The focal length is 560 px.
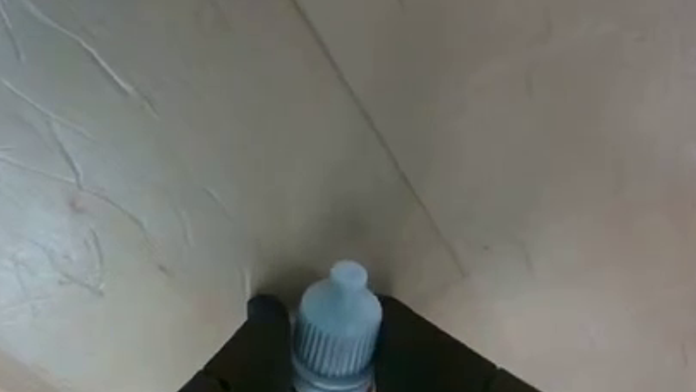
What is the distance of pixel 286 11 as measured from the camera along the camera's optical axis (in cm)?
7.2

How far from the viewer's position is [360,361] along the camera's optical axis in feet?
0.312

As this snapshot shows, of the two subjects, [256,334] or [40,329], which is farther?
[40,329]

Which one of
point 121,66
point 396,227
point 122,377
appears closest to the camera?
point 121,66

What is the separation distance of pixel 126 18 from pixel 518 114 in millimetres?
56

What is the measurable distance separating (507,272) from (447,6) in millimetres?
52

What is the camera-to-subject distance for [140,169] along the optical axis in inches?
3.35

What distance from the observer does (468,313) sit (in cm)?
11.2

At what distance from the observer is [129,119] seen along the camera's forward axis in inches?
3.13

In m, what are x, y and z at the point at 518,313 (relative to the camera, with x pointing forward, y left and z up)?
(0.113, -0.033, -0.023)

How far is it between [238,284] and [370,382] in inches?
1.18

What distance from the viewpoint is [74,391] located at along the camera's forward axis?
0.122m

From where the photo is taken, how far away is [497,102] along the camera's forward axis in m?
0.083

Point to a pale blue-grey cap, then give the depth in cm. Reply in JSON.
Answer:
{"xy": [334, 348], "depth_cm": 9.3}

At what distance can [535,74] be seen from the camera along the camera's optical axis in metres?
0.080

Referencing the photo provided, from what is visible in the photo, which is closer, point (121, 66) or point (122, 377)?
point (121, 66)

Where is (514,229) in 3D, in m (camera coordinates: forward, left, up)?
(0.098, -0.028, -0.006)
